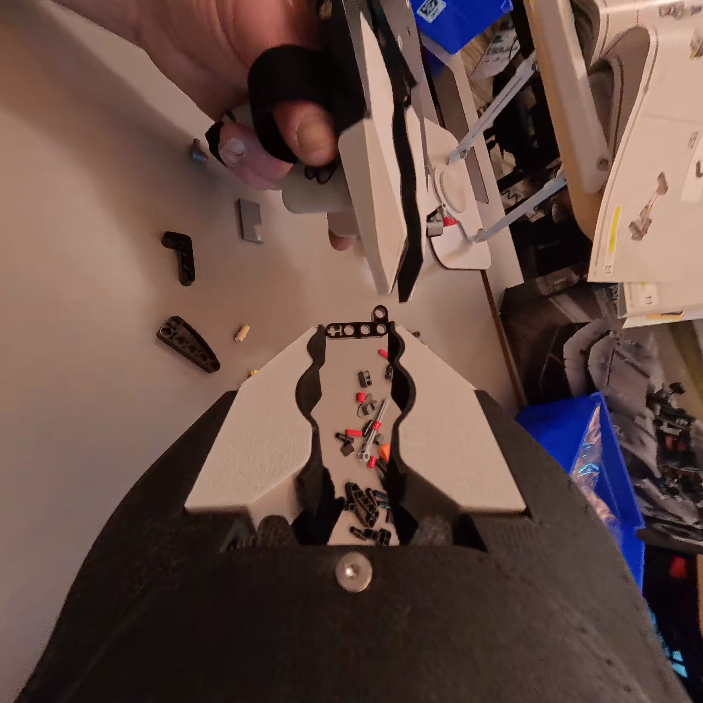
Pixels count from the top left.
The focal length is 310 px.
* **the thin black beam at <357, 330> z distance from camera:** 15.1cm
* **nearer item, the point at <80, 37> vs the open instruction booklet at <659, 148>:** The point at <80, 37>
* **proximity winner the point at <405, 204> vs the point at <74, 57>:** The point at <405, 204>
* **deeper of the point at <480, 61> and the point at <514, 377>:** The point at <480, 61>
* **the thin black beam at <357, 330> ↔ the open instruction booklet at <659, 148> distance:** 32.5cm
